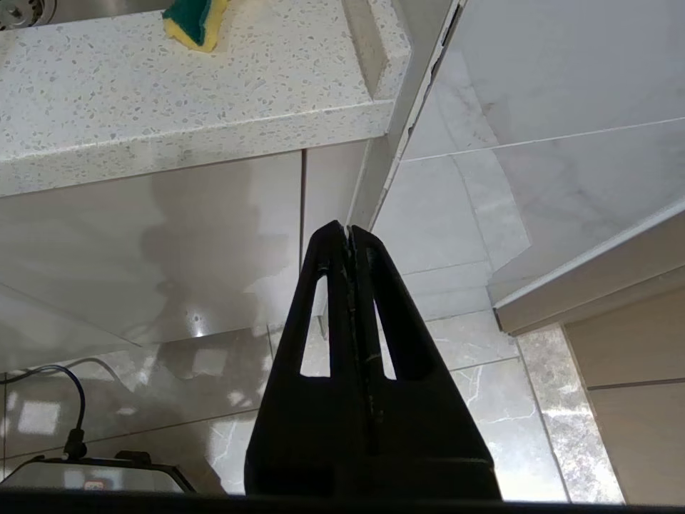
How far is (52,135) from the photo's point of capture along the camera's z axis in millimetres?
258

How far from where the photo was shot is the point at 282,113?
0.276 m

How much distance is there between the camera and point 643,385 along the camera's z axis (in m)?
0.786

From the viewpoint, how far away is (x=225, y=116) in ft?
0.890

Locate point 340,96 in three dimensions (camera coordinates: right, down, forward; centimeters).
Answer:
(-0.2, -10.0, 28.7)

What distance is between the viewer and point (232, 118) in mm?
271

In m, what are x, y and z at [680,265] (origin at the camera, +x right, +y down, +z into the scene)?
(0.409, 0.011, 0.591)

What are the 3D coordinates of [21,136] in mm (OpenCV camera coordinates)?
(-191, -72, 256)

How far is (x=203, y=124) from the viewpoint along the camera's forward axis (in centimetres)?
26.8

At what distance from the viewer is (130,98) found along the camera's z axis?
272 mm

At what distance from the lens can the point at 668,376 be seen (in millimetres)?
732

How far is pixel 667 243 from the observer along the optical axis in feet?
1.942
